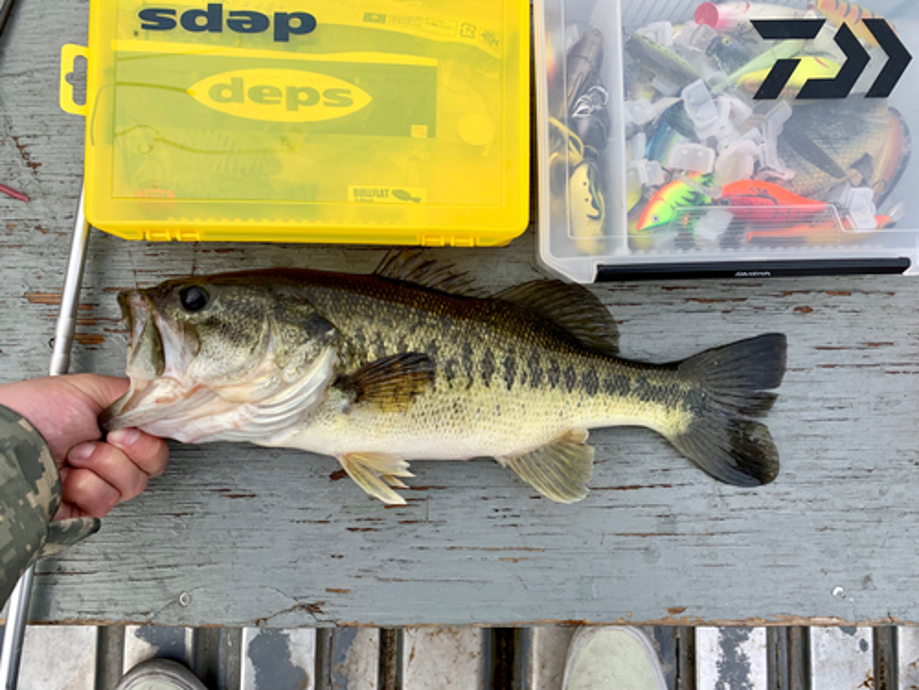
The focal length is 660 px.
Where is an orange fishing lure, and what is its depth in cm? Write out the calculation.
Position in the image: (767, 203)
Edges: (721, 195), (824, 208)
Size in the image = sqrt((824 - 721)^2 + (208 - 195)^2) = 104 px
Physical size: about 5.5 cm
Depth = focal length * physical size / size in the image = 660 * 5.5 / 104 = 34.9 cm
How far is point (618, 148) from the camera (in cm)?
35.0
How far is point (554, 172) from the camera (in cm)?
35.5
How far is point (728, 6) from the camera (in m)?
0.36
